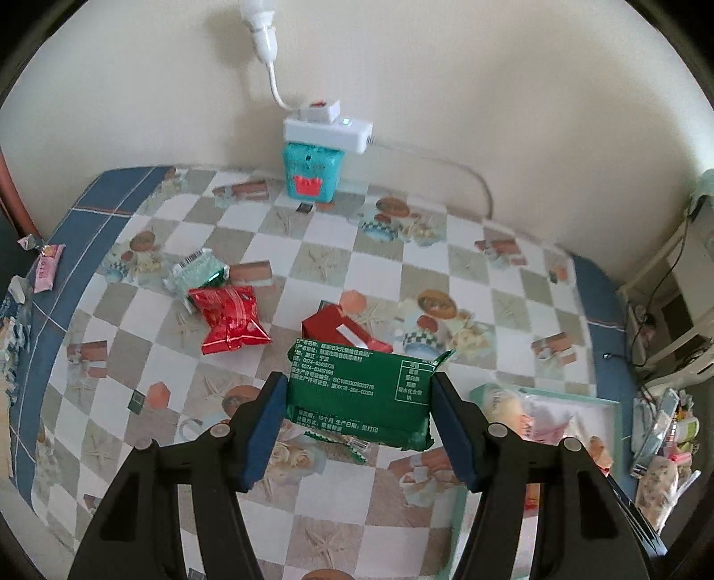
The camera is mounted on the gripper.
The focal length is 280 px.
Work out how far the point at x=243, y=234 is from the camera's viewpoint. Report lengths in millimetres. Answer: 340
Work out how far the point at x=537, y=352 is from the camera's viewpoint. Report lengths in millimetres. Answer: 311
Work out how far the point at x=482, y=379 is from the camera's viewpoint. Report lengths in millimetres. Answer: 284
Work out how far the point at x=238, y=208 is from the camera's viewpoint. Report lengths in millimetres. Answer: 364
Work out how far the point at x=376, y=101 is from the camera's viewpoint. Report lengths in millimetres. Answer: 297
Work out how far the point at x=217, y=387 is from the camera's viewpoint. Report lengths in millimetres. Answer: 241
